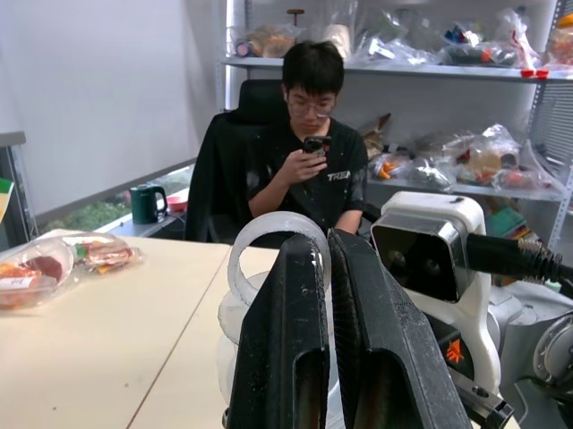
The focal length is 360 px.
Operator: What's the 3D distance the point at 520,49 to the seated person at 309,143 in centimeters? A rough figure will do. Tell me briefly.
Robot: roughly 98 cm
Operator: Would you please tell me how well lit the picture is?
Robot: The picture is evenly and brightly lit, so the main things are easy to see.
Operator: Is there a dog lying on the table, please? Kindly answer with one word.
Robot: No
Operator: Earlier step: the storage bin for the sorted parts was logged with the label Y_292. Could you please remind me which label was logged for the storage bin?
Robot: The storage bin was logged with the label Y_292.
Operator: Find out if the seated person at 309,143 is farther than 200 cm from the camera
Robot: nope
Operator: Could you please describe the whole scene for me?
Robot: A person wearing glasses and a dark shirt sits behind a light-coloured table, looking at a phone. Black gripper fingers reach in from the bottom of the view near a translucent ring-shaped object, with a white device to the right. Metal shelves holding many clear plastic bags stand in the background.
